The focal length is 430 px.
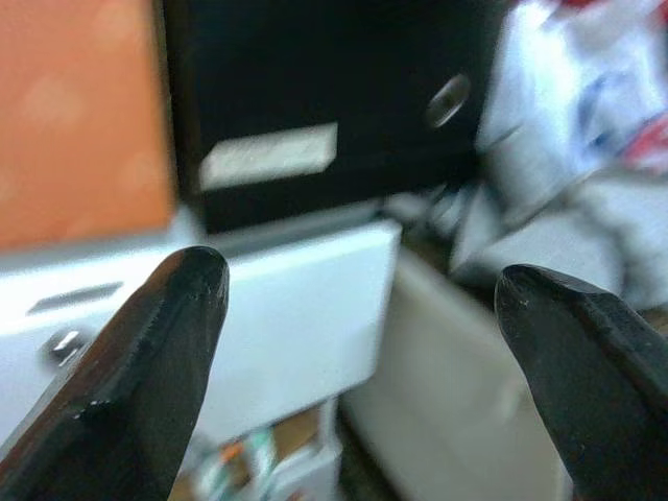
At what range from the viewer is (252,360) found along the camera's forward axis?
0.971 ft

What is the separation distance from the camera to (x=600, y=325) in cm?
6.8

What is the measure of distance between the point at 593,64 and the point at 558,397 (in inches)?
14.59

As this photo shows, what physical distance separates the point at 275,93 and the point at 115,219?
0.331 ft

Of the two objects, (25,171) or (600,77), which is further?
(600,77)

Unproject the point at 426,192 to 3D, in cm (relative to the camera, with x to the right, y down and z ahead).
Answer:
(6.4, -4.0, 29.9)

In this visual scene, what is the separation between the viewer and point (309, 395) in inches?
13.80

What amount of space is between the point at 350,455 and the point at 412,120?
0.36 m

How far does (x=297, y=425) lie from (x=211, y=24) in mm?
362

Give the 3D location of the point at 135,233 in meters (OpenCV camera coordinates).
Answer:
(-0.103, -0.008, 0.219)

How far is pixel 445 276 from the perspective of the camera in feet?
0.84

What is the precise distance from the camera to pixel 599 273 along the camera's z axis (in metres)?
0.22

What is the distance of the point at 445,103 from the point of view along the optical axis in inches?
10.27

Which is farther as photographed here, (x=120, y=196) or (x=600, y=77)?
(x=600, y=77)

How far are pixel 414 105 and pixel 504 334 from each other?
18.2cm

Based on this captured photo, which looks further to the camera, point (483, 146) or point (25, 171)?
point (483, 146)

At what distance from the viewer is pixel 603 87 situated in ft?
1.15

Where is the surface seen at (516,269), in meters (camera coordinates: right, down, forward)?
(0.042, 0.005, 0.097)

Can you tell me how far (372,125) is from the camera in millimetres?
240

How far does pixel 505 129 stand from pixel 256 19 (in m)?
0.22

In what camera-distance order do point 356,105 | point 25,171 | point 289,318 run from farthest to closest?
point 289,318
point 356,105
point 25,171

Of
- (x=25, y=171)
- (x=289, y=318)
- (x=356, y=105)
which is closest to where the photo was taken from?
(x=25, y=171)

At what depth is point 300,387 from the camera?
0.34m
